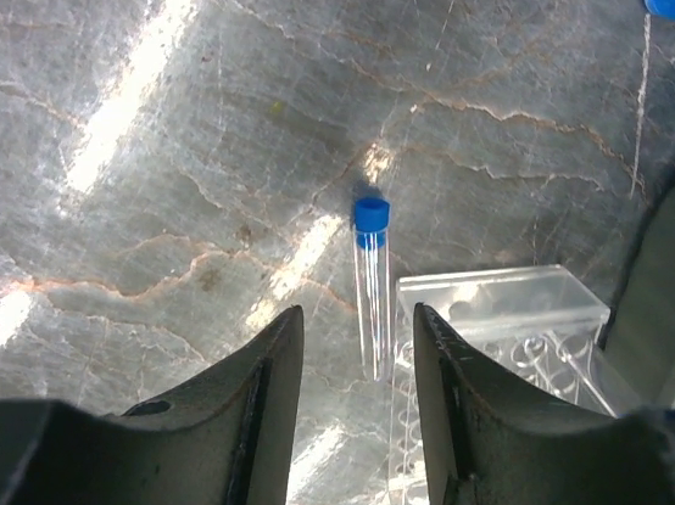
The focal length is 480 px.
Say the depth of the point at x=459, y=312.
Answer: About 18.1 cm from the camera.
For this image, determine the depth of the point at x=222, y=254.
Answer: Somewhere near 18.3 cm.
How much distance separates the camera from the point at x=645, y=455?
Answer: 3.1 cm from the camera.
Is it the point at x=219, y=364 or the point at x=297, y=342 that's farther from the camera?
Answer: I think the point at x=297, y=342.
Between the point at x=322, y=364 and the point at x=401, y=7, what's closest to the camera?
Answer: The point at x=401, y=7 is in front.
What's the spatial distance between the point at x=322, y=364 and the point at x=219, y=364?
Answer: roughly 11.7 cm
